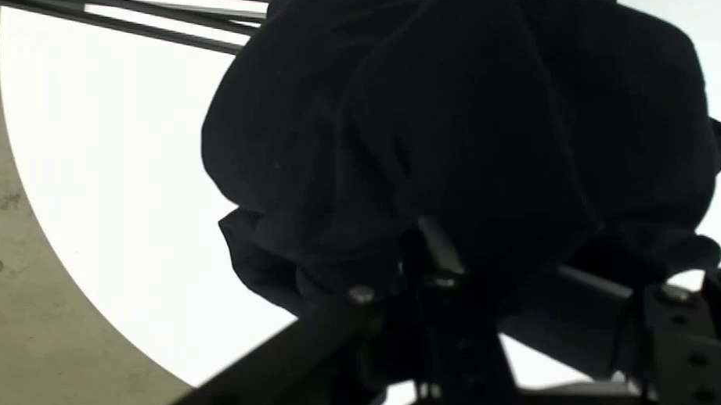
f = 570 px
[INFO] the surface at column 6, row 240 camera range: 1.532 m.
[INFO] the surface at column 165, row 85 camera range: 0.619 m.
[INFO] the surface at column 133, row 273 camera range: 0.704 m.
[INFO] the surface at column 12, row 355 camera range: 1.679 m.
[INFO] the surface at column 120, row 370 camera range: 1.700 m.
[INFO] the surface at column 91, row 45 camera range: 0.602 m.
